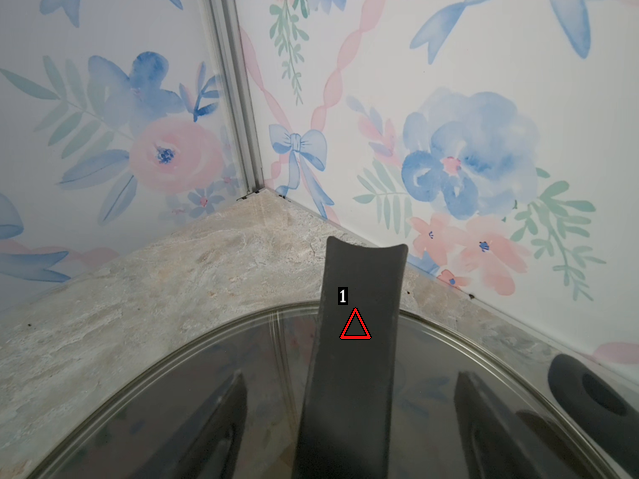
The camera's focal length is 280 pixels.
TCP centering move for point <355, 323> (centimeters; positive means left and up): (+0.2, +0.2)
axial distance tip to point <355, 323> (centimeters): 2.6
